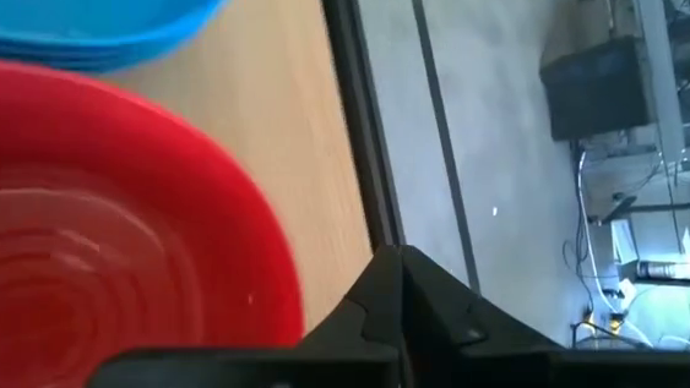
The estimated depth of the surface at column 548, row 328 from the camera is 206.9 centimetres.
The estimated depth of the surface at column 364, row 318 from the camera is 6.3 centimetres.
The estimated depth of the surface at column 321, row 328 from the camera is 6.1 centimetres.
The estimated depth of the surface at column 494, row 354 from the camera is 4.7 centimetres.
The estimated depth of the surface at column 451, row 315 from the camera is 6.5 centimetres.
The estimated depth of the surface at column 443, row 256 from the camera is 170.1 centimetres.
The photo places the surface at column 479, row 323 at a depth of 6.2 centimetres.
